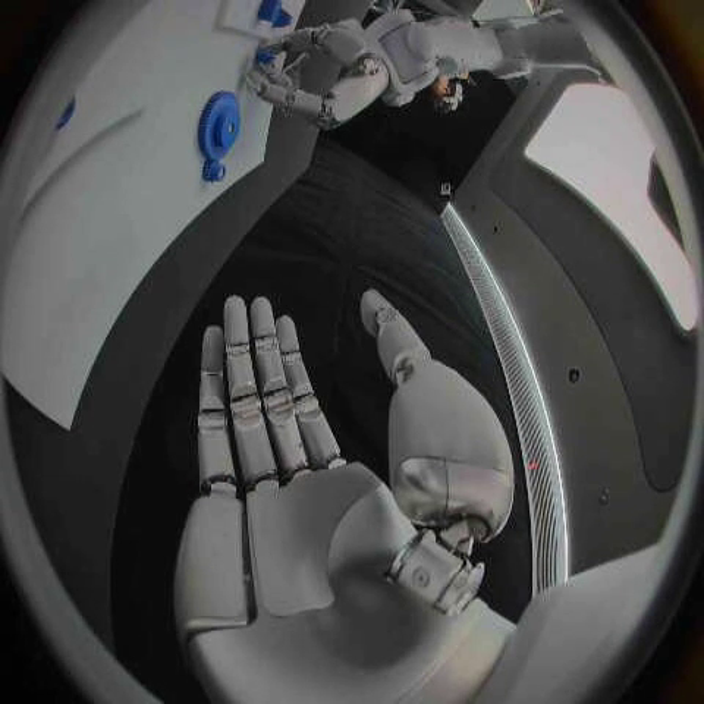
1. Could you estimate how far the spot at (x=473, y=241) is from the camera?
About 7 ft.
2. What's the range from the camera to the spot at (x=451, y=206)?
About 9 ft.
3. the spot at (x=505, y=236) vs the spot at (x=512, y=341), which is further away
The spot at (x=505, y=236).
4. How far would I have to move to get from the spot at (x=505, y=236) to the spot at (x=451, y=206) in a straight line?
About 5 ft.
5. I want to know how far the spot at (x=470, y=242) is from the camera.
About 7 ft.
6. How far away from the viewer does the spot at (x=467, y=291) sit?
About 6 ft.
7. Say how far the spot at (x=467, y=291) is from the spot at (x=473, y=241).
About 3 ft.
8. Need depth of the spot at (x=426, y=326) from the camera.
About 4 ft.
